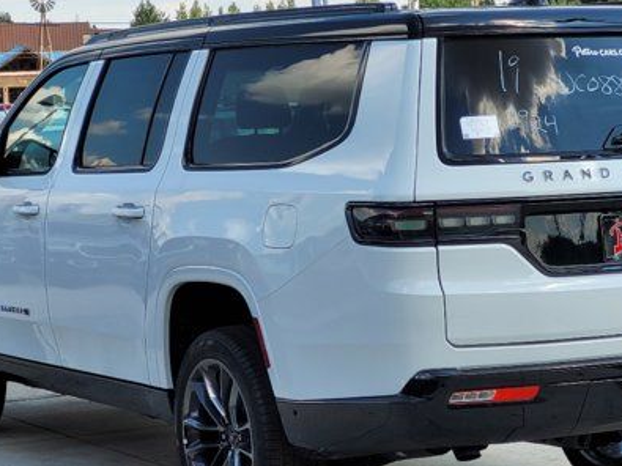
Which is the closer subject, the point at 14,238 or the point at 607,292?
the point at 607,292

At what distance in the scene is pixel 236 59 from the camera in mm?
6831

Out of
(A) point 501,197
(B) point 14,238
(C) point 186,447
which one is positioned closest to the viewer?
(A) point 501,197

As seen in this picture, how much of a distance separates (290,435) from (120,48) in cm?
233

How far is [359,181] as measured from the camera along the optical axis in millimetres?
5871

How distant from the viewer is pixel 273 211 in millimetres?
6202

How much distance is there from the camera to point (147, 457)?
337 inches

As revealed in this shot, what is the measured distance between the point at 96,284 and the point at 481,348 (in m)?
2.21

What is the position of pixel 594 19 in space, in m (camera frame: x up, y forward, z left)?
(0.75, 6.21, -0.99)

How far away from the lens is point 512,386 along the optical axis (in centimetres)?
577

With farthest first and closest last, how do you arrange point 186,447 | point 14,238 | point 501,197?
1. point 14,238
2. point 186,447
3. point 501,197

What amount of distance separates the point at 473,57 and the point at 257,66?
102 centimetres

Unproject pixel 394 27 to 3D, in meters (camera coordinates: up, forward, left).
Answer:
(0.70, 6.05, -0.28)

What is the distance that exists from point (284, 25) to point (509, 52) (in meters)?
0.96

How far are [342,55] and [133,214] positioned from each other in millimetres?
1274

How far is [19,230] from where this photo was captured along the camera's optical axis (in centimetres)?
814

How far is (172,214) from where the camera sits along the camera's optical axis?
22.4ft

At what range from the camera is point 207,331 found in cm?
673

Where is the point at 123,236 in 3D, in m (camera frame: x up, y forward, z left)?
(-0.02, 7.18, 0.75)

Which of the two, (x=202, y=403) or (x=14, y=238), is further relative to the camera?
(x=14, y=238)

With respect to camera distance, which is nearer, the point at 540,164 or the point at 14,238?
the point at 540,164

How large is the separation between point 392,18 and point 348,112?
36 centimetres

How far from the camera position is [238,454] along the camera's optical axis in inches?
258
